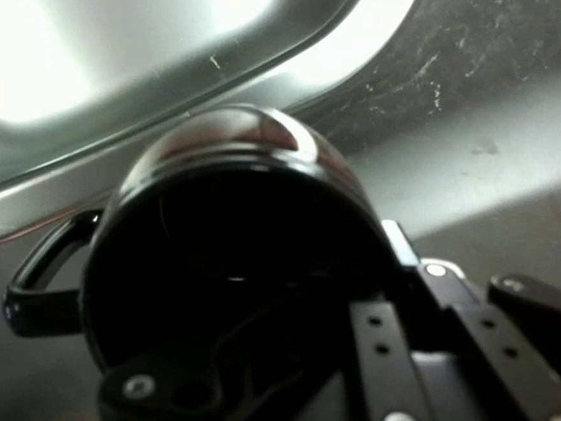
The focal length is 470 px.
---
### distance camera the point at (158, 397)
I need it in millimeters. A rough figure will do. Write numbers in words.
eighty-two millimetres

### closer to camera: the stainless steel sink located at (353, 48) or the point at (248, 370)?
the point at (248, 370)

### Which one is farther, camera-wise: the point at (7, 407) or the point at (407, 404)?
the point at (7, 407)

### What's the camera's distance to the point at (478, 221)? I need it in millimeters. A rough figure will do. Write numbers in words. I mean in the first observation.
two hundred eighty-two millimetres

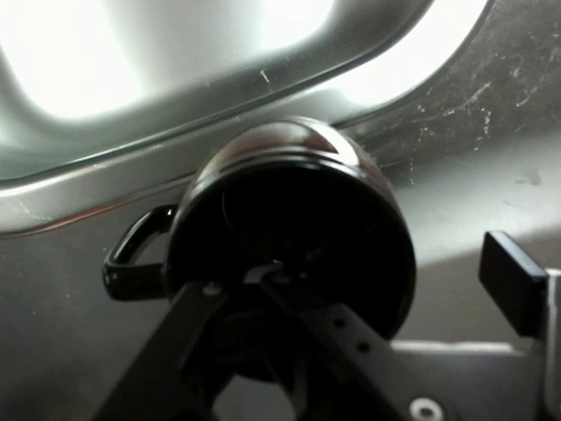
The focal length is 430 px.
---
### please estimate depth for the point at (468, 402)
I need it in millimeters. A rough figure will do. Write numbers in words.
seventy-nine millimetres

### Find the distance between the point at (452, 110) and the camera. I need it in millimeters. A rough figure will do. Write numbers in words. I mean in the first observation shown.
two hundred sixty-four millimetres

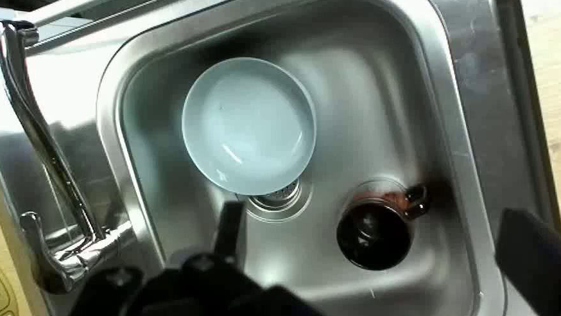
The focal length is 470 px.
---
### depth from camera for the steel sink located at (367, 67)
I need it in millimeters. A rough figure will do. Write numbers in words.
six hundred thirteen millimetres

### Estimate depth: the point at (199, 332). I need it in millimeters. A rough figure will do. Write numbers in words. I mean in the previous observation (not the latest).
ninety-eight millimetres

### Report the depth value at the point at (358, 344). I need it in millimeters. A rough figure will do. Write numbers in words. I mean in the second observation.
eighty-seven millimetres

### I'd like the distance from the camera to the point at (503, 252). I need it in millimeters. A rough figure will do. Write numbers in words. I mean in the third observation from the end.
two hundred eighty-eight millimetres

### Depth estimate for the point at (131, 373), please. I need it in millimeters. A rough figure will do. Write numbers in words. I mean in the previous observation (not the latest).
eighty-seven millimetres

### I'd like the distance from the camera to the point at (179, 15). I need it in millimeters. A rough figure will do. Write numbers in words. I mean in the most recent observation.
five hundred thirty-three millimetres

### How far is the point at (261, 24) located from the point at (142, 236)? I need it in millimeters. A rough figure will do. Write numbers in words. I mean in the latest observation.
two hundred ninety-three millimetres

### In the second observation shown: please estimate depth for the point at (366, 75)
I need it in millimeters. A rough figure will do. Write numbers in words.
two hundred twelve millimetres

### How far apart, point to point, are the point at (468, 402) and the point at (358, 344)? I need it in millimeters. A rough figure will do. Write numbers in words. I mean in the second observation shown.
twenty-three millimetres

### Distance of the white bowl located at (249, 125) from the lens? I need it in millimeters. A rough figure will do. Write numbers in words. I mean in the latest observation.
six hundred sixty millimetres

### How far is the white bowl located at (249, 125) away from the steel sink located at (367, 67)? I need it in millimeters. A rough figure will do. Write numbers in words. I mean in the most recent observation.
one hundred seventy-seven millimetres

